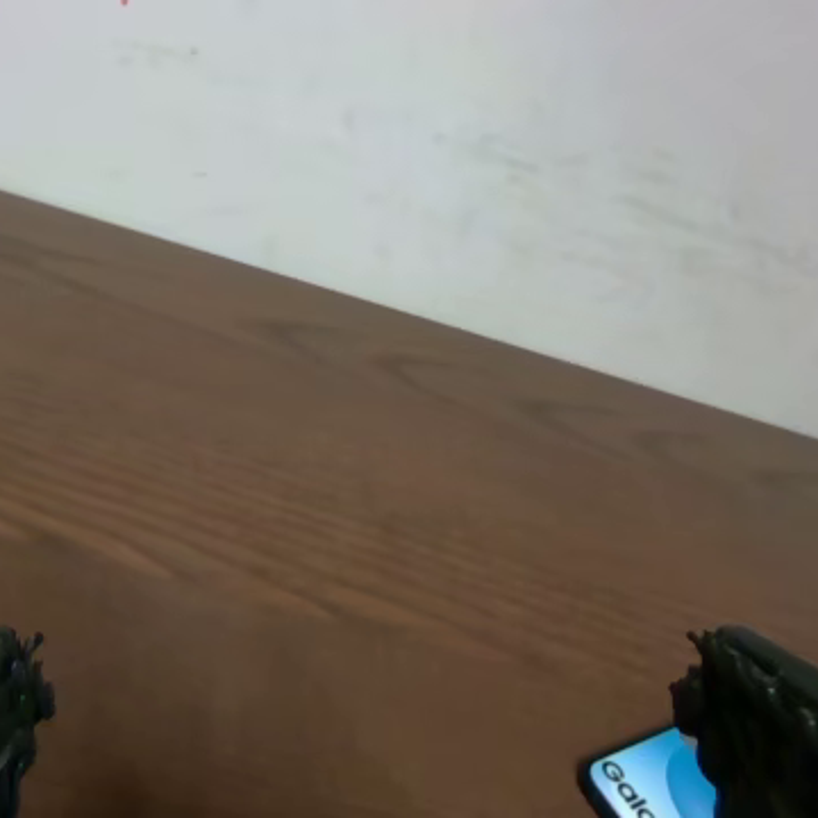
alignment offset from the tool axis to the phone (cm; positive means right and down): [11.2, 18.6]
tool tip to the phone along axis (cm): 12.4
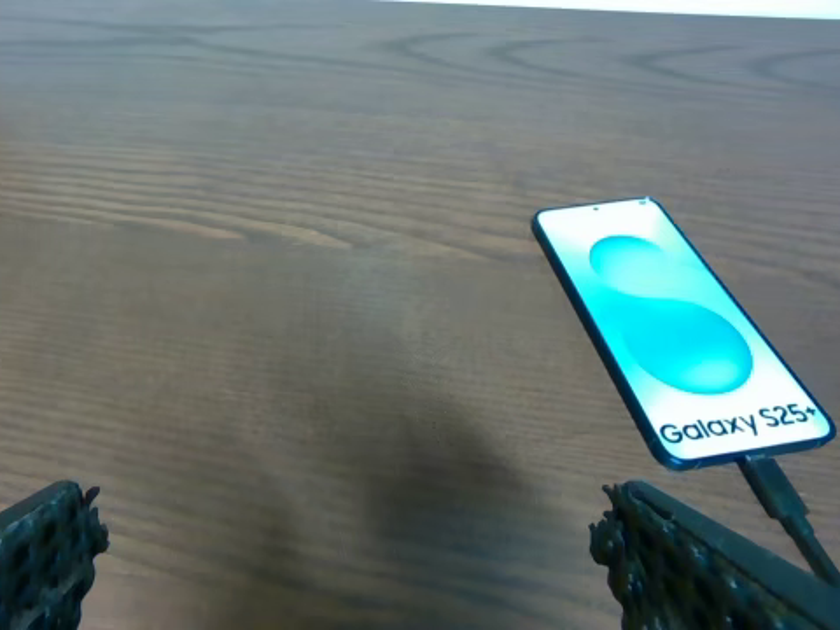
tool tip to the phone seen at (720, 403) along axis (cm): 12.8
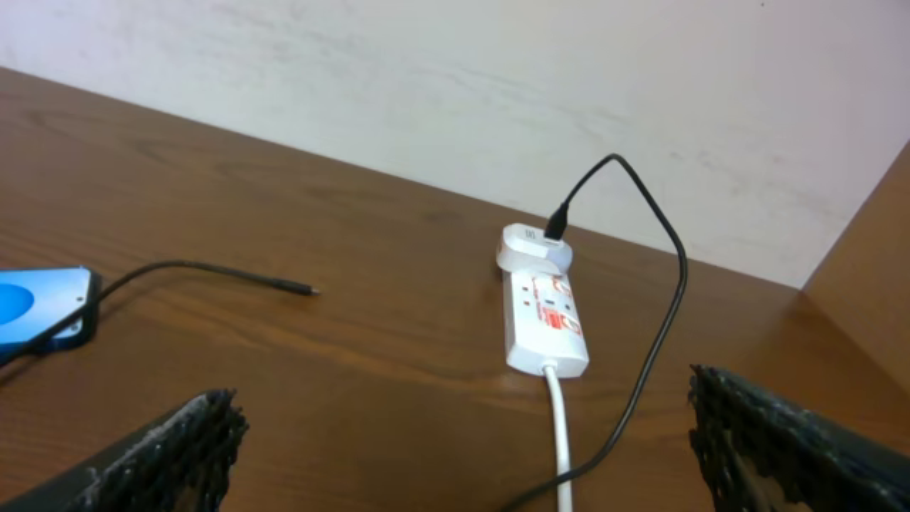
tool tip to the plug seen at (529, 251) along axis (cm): 32.3
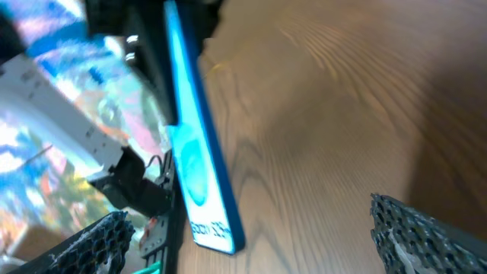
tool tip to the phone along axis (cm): 3.4
